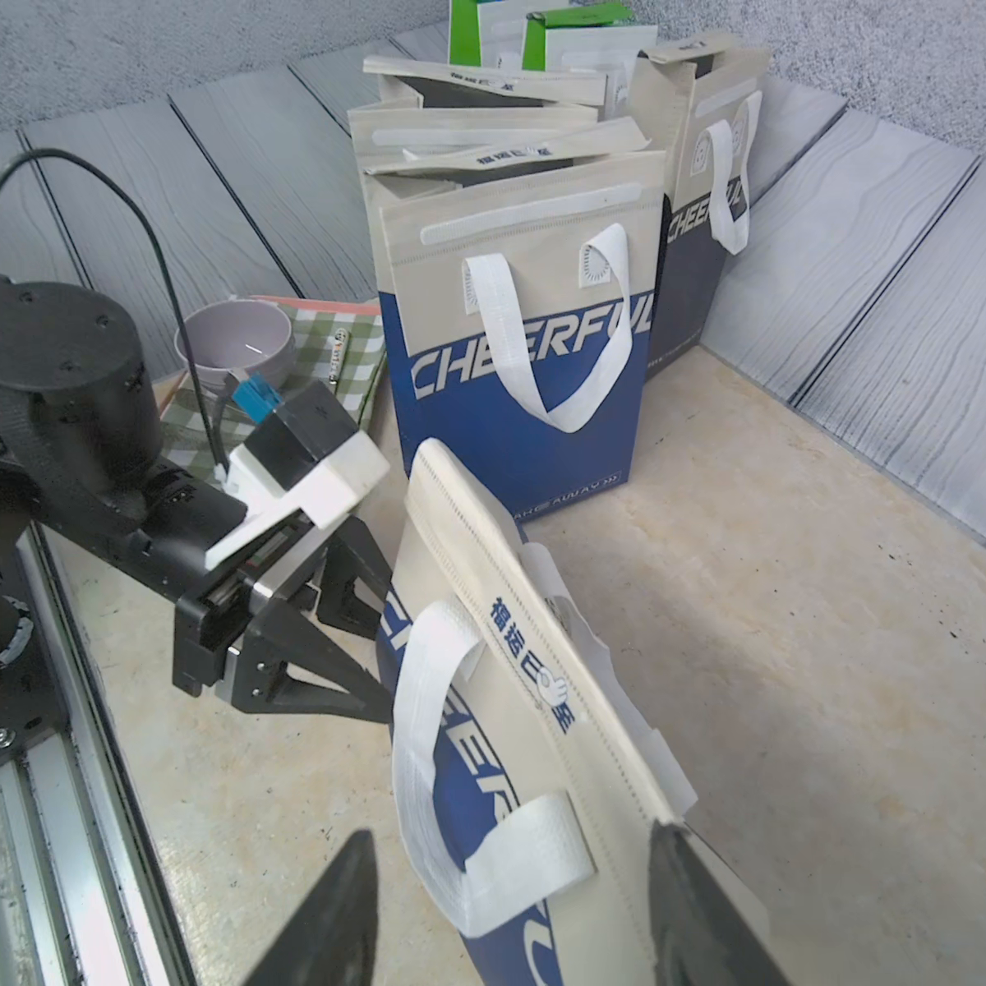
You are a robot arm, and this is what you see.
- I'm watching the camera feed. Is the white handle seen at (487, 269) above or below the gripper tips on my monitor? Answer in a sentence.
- The white handle seen at (487, 269) appears above the gripper tips in the picture.
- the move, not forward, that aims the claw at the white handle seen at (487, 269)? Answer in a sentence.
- The in-plane displacement between the gripper axis and the white handle seen at (487, 269) amounts to 22 millimetres left and 67 millimetres up.
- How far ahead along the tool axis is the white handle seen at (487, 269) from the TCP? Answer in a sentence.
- In the pointing direction, the distance still to close between the jaws and the white handle seen at (487, 269) is 309 millimetres.
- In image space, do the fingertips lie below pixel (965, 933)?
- No.
